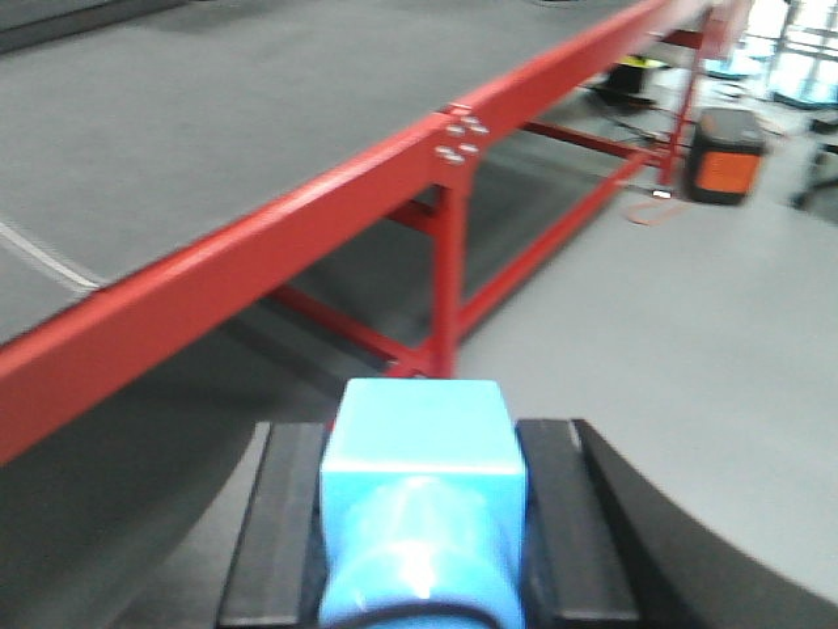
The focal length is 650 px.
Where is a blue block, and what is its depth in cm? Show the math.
Location: (423, 472)
Endpoints: (322, 501), (524, 505)
Apparent size = sqrt((524 - 322)^2 + (505 - 501)^2) = 202 px
Actual size ≈ 3.1 cm
Depth = focal length * actual size / apparent size = 650 * 3.1 / 202 = 10.0 cm
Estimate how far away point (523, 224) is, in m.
2.194
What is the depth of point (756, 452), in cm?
144.8
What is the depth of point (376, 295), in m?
1.917
